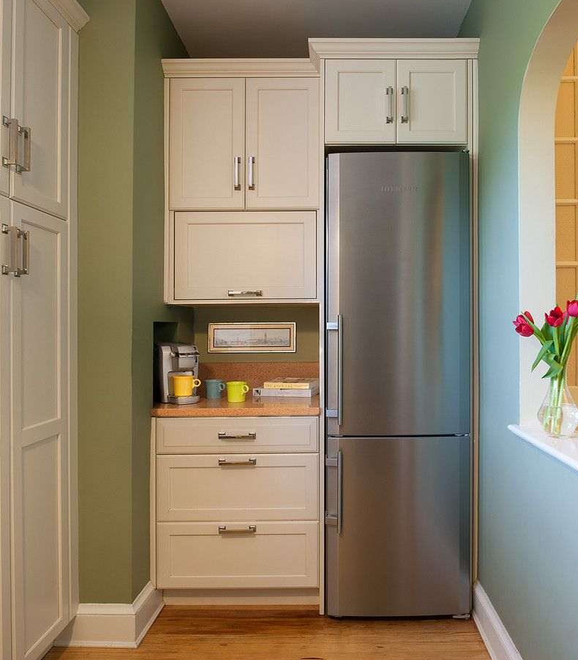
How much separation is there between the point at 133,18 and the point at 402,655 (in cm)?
272

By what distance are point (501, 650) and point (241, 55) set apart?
3104 mm

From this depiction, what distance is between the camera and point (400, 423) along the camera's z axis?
2442 mm

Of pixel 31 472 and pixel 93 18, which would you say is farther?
pixel 93 18

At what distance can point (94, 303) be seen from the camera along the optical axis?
2308mm

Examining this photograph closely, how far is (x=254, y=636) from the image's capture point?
2407 mm

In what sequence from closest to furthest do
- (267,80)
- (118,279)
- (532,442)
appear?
(532,442) < (118,279) < (267,80)

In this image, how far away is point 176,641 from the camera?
2364mm

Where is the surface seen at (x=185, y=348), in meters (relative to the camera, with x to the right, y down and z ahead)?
(-0.50, 0.09, 2.83)

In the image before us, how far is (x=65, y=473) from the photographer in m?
2.21

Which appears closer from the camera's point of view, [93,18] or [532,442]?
[532,442]

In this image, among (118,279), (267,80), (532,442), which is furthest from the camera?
(267,80)

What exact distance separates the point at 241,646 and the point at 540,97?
2.32 metres

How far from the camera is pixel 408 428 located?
244 cm

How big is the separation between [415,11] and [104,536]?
274 cm

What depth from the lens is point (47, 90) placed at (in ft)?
6.76

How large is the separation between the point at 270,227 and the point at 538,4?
1.41 m

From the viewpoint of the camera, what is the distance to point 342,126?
2581mm

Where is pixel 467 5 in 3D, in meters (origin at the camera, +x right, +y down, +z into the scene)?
(0.84, -1.52, 2.70)

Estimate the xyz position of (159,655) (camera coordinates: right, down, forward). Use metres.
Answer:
(-0.50, 1.26, 2.27)

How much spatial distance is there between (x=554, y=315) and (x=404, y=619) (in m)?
1.58

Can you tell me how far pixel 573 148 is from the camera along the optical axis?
2471mm
